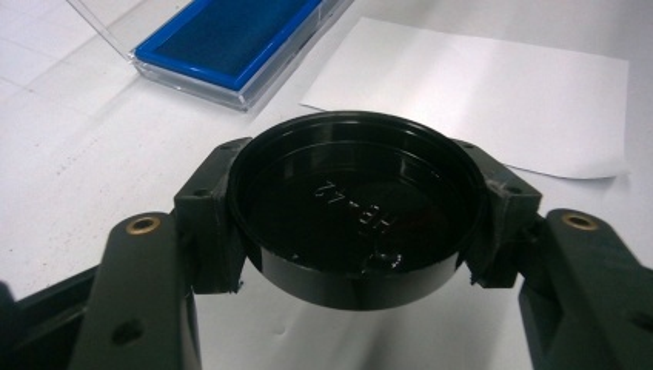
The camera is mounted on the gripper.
Operator: Verify: the small white paper at <485, 93> has smaller depth from the camera than the round black cap at <359, 232>.
Robot: no
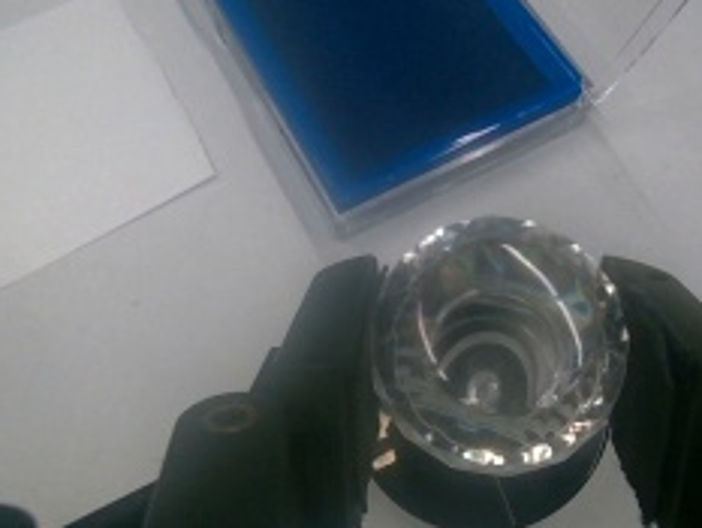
Operator: Verify: the round stamp at <498, 339> has smaller depth from the camera than the point at <664, 67>.
Robot: yes
